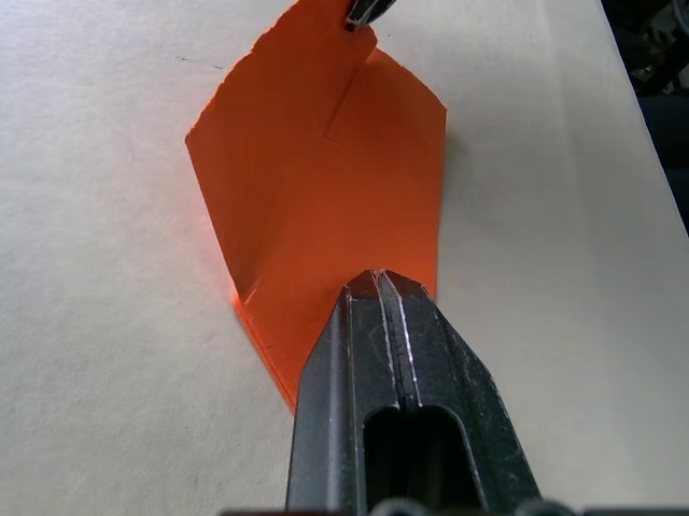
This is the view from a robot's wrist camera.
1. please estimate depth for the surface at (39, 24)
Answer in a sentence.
Relative to the camera, the surface at (39, 24) sits at a depth of 132 millimetres.
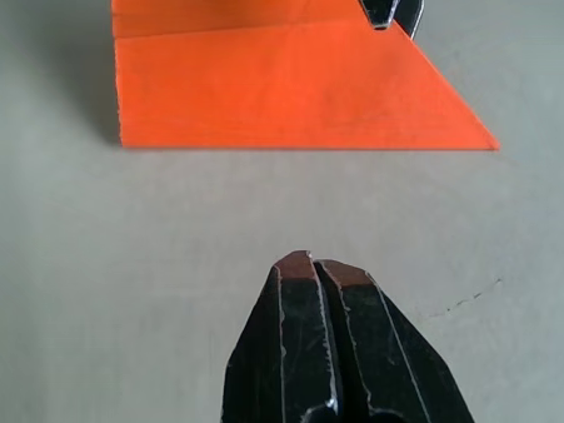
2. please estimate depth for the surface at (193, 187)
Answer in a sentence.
Relative to the camera, the surface at (193, 187) sits at a depth of 178 millimetres.
